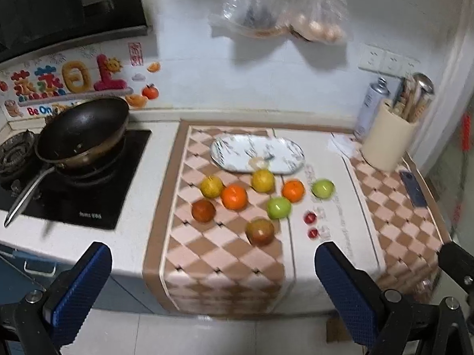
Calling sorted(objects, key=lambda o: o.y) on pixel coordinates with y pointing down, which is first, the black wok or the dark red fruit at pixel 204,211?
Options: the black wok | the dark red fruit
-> the black wok
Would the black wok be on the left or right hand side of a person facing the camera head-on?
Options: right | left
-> right
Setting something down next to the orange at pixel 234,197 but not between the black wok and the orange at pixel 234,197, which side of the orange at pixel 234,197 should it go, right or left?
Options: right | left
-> right
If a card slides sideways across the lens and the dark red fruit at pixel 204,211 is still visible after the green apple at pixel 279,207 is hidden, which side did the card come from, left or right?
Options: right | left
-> right
